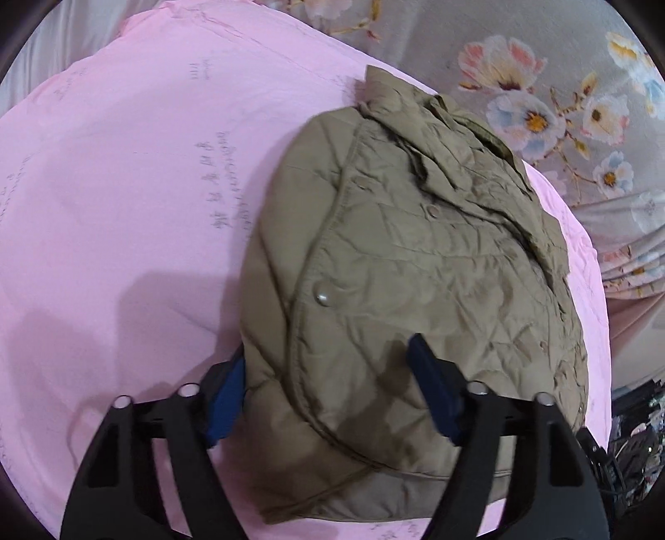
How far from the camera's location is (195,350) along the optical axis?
0.348 feet

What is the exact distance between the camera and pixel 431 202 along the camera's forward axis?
194mm

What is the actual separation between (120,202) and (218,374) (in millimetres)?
131

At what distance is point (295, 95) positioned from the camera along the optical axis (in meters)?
0.26

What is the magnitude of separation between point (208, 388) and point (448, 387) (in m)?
0.08

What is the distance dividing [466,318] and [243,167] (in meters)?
0.19

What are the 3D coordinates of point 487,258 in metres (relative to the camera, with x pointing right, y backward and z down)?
(0.130, -0.187, -0.009)

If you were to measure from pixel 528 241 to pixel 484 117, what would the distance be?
0.47 meters

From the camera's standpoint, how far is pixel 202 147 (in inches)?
6.49

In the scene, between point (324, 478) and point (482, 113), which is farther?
point (482, 113)

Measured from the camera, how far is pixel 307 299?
11.7cm

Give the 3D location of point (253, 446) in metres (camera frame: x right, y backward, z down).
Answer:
(-0.035, -0.090, 0.079)

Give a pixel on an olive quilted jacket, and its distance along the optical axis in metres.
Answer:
(415, 258), 0.162 metres

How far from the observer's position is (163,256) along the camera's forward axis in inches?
4.72

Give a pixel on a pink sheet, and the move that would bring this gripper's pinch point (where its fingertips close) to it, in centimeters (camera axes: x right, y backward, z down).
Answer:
[124,187], offset (-14.2, 0.5, -9.1)

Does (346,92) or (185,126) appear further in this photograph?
(346,92)

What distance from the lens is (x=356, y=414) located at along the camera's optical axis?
3.89 inches

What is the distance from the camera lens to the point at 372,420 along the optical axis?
0.10 m

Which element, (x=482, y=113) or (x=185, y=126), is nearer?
(x=185, y=126)
